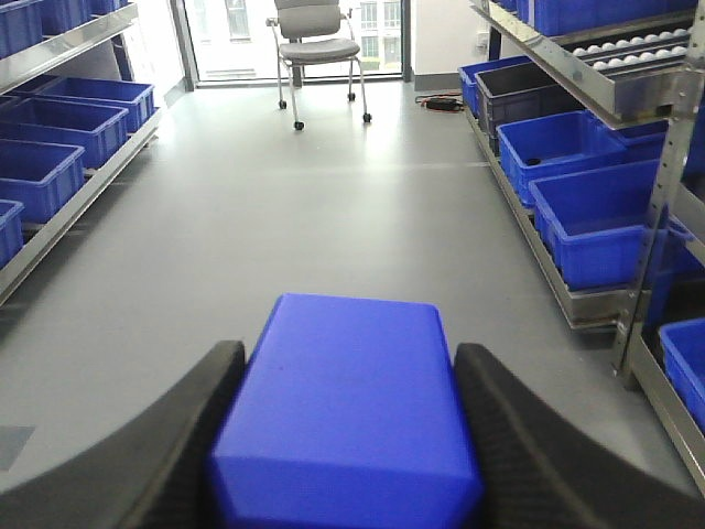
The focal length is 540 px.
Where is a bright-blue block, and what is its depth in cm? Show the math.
Pixel: (344, 434)
Endpoints: (232, 410), (462, 412)
Size in the image = sqrt((462 - 232)**2 + (412 - 410)**2) = 230 px
Physical size ~ 4.1 cm
Distance = focal length * physical size / size in the image = 540 * 4.1 / 230 = 9.6 cm
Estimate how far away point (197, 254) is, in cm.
213.4
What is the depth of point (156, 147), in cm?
318.1
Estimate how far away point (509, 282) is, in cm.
181.0
